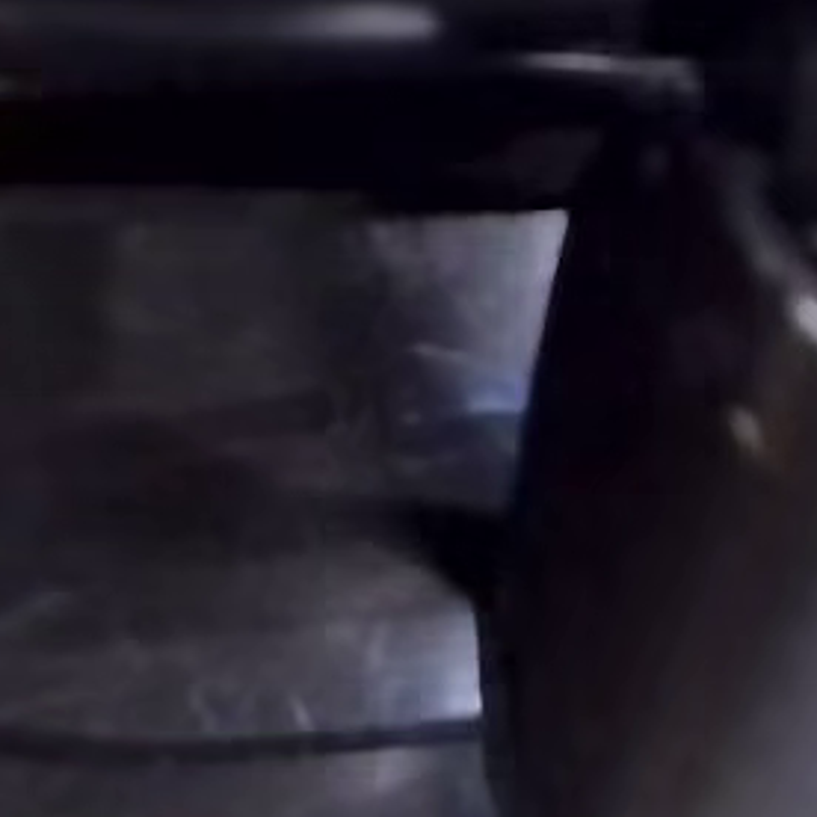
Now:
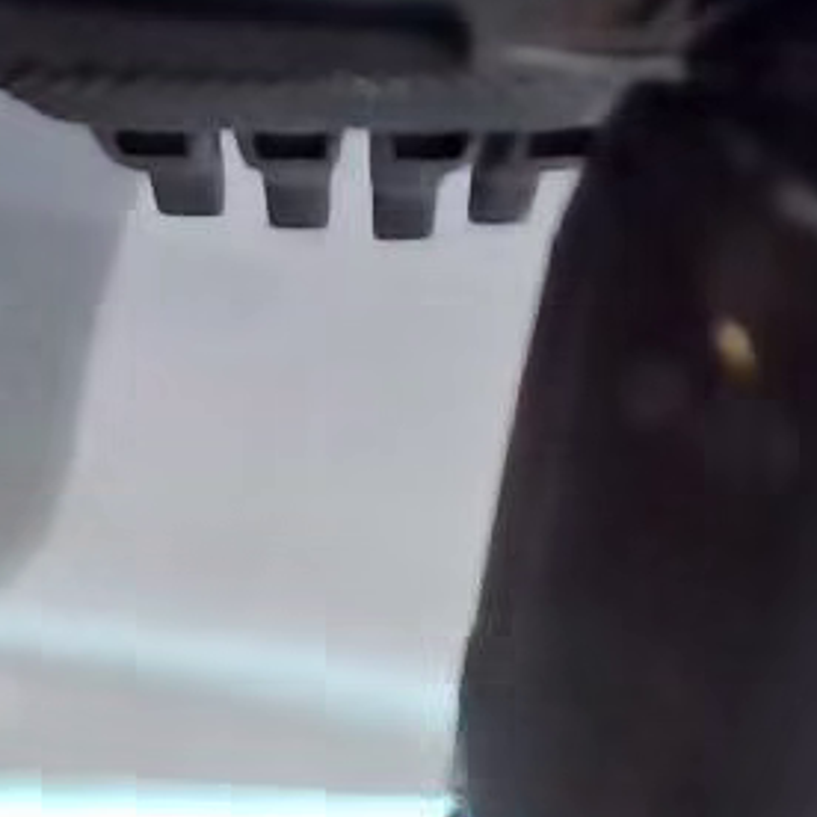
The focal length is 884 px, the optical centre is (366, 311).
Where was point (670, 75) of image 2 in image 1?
on the gripper
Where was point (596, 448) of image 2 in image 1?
on the gripper
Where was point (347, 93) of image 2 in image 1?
moved
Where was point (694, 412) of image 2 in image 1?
on the gripper
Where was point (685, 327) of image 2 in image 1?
on the gripper
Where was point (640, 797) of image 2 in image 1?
on the gripper
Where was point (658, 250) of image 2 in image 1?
on the gripper
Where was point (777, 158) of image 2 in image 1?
on the gripper
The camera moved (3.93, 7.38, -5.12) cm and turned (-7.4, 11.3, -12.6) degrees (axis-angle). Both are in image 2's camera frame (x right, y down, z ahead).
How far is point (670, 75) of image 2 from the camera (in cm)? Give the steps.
In image 1: it moves with the camera, so can't triangulate
Depth ≈ 5.7 cm
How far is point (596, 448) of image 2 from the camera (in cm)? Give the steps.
In image 1: it moves with the camera, so can't triangulate
Depth ≈ 5.3 cm
